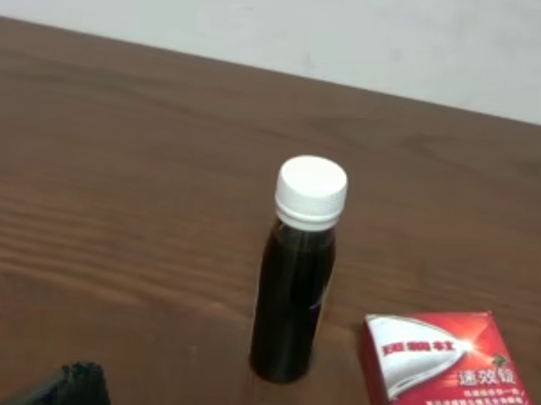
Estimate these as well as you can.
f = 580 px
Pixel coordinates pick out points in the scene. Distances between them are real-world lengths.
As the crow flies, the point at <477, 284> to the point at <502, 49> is 0.274 m.
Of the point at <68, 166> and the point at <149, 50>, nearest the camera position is the point at <68, 166>.
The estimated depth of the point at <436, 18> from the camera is 0.530 m.
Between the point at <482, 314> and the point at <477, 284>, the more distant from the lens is the point at <477, 284>.
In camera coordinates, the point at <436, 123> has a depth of 0.547 m.
